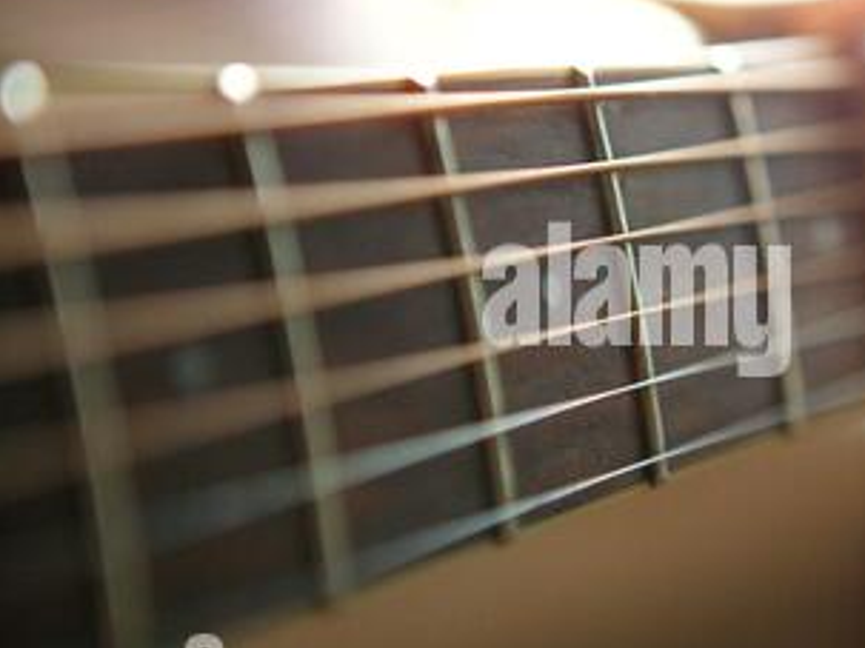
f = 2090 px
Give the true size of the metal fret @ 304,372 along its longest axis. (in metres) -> Approximately 0.050 m
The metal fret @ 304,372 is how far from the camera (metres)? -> Approximately 0.226 m
